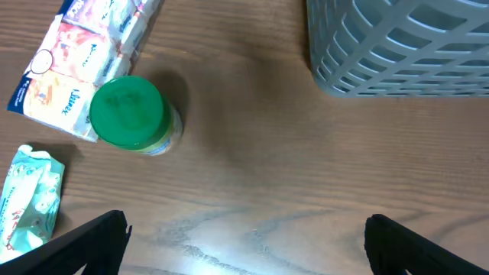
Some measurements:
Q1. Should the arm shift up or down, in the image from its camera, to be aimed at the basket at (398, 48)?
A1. up

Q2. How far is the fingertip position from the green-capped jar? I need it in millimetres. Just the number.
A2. 169

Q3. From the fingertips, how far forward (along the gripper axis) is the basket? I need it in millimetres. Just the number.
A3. 96

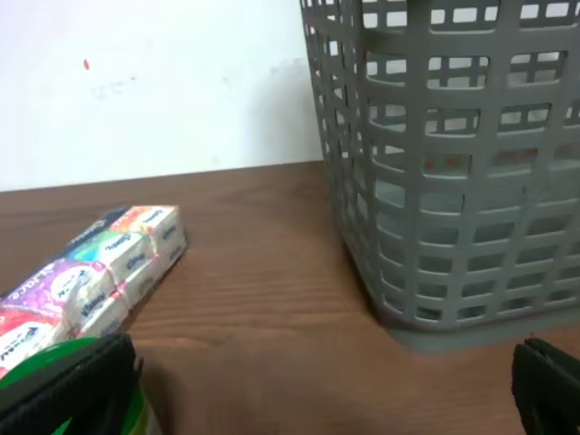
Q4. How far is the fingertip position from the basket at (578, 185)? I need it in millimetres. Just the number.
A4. 189

